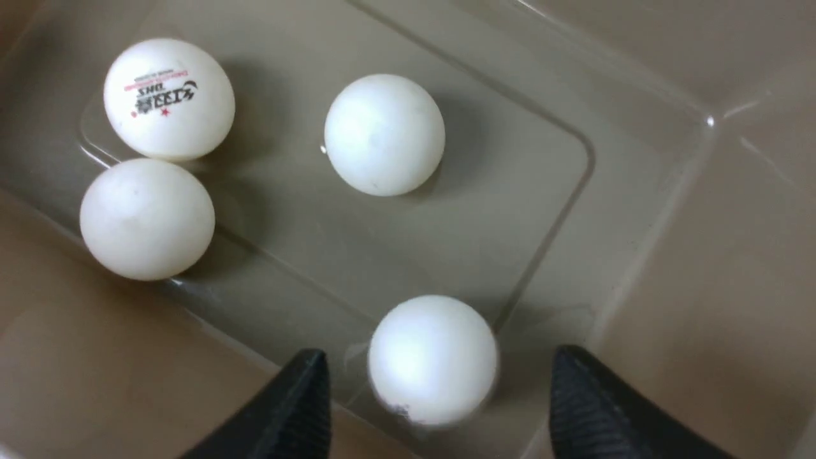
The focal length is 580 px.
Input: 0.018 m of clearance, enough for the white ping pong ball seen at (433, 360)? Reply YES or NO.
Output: NO
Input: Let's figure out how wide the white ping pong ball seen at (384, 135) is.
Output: approx. 0.039 m
